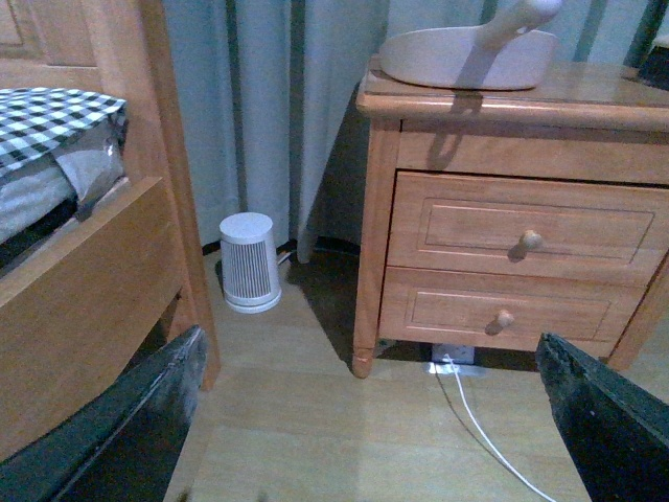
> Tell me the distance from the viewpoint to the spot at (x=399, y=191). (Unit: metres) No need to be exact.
about 0.56 metres
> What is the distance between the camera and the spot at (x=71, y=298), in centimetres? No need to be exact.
about 35 centimetres
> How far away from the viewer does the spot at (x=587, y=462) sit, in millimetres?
about 85 millimetres
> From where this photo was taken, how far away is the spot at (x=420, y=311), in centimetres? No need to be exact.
about 67 centimetres
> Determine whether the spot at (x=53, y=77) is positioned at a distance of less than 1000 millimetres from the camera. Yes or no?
yes
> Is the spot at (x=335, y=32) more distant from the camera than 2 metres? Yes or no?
no
